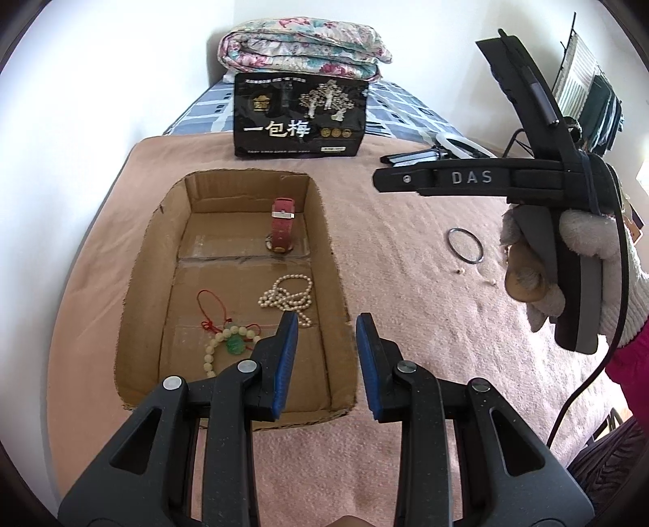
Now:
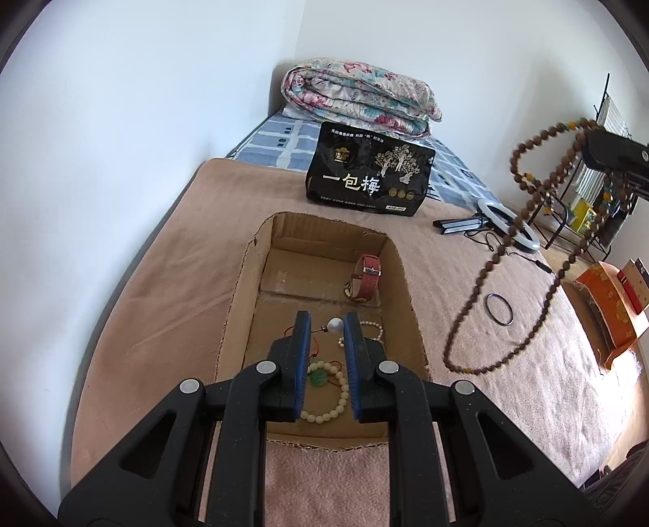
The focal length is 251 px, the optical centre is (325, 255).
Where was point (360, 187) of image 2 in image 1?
[287, 133]
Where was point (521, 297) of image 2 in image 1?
[493, 230]
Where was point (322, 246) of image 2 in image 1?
[241, 200]
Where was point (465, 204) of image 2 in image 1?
[421, 139]
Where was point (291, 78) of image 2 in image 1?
[226, 44]
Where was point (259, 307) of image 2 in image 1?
[178, 276]
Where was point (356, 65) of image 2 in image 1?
[293, 19]
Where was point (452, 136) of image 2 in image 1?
[409, 78]
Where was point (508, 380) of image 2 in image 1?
[483, 327]
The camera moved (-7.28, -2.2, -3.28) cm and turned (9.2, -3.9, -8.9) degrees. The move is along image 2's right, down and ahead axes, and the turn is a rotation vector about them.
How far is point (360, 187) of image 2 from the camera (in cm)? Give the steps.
Same point in image 1: (287, 133)
Lens distortion: too large to triangulate
Depth ~ 44.9 cm
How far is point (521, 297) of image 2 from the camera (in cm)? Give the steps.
Same point in image 1: (493, 230)
Lens distortion: too large to triangulate
Depth ~ 39.6 cm
